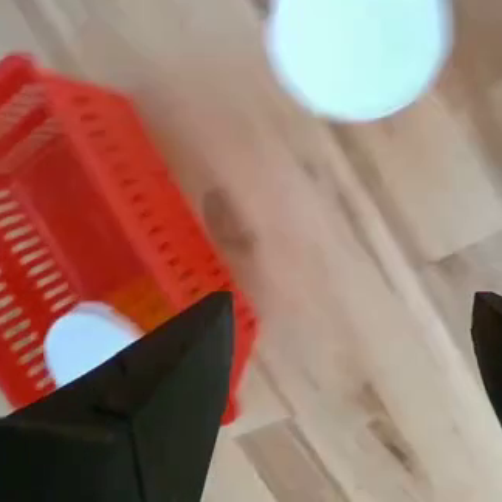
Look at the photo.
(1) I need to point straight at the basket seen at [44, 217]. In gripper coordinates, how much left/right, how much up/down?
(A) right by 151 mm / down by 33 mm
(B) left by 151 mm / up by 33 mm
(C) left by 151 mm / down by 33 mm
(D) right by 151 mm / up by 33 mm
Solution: C
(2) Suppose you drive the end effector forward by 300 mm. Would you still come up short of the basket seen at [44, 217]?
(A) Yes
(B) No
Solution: B
